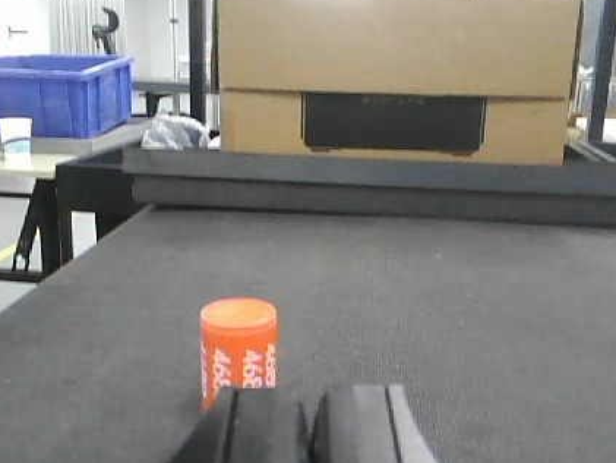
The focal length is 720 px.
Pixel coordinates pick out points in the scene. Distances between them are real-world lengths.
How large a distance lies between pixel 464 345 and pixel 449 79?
463 mm

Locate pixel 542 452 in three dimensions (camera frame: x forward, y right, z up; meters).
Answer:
(0.442, 0.141, -0.133)

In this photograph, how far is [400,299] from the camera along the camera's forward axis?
2.240 feet

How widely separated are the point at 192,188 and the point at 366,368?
0.517 metres

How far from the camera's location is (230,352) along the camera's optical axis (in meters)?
0.416

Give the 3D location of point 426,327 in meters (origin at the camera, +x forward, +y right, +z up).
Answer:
(0.618, 0.101, -0.082)

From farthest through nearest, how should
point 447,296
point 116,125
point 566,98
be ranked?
point 116,125 > point 566,98 > point 447,296

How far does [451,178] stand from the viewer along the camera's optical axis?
3.112ft

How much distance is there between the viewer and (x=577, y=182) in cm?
93.6

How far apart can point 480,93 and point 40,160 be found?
0.965m

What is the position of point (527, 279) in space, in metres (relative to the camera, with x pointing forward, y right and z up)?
(0.748, 0.225, -0.049)

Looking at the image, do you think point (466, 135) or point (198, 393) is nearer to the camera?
point (198, 393)

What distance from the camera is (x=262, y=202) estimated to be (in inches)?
38.84

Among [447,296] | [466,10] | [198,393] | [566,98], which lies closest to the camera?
[198,393]

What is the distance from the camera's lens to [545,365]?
557 millimetres

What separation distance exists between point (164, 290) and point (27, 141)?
98.0cm

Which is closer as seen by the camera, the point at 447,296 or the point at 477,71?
the point at 447,296

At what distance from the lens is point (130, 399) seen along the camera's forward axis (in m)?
0.493

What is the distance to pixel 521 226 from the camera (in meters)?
0.944

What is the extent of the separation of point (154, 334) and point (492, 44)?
0.590 meters

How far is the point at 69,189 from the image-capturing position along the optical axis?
1423 millimetres

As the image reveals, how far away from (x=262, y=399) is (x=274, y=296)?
57.9 cm

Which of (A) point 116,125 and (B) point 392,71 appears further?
(A) point 116,125
